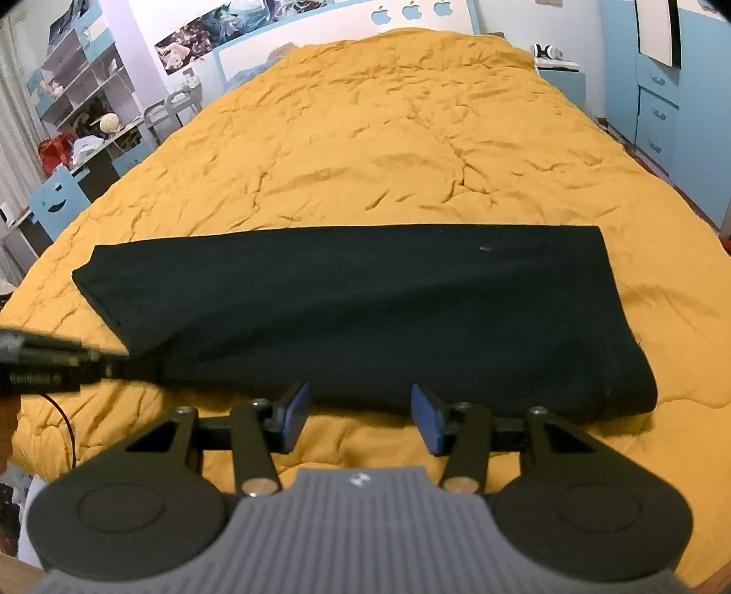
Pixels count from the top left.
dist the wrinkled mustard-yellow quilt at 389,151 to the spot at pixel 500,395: 45.9 centimeters.
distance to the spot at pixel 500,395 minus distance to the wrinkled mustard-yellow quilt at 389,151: -35.5 centimeters.
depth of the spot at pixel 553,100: 66.3 centimeters.
